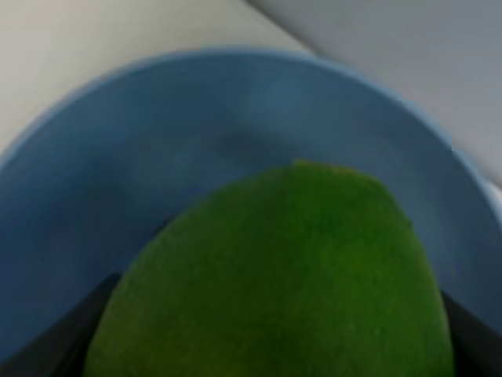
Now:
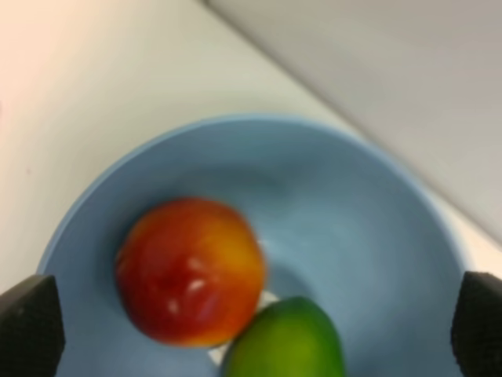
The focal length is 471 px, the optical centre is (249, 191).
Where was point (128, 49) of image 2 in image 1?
[85, 15]
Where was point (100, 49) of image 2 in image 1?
[55, 15]
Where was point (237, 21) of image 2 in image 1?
out of view
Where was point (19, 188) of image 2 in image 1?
out of view
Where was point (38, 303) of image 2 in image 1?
on the gripper
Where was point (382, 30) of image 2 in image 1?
out of view
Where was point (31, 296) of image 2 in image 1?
on the gripper
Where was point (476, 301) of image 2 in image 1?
on the gripper
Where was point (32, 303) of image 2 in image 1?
on the gripper
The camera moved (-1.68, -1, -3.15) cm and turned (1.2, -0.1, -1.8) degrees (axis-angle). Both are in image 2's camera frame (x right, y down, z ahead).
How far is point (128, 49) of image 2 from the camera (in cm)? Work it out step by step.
Same point in image 1: (85, 15)
Lens distortion: small
With the camera's turn undone = (85, 15) rotated by (-1.2, 0.1, 1.8) degrees = (93, 21)
Parallax in x = 93 - 128 = -35 px
Pixels from centre = 93 - 249 = -156 px
Depth = (focal length · move right - pixels from centre · move ahead) / parallax = (471 · (-1.68) - (-156) · (-3.15)) / (-35) = (-791.28 - 491.4) / (-35) = -1282.68 / (-35) = 36.6 cm
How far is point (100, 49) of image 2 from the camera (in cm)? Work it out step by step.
Same point in image 1: (55, 15)
Lens distortion: small
With the camera's turn undone = (55, 15) rotated by (-1.2, 0.1, 1.8) degrees = (63, 20)
Parallax in x = 63 - 100 = -37 px
Pixels from centre = 63 - 249 = -186 px
Depth = (focal length · move right - pixels from centre · move ahead) / parallax = (471 · (-1.68) - (-186) · (-3.15)) / (-37) = (-791.28 - 585.9) / (-37) = -1377.18 / (-37) = 37.2 cm
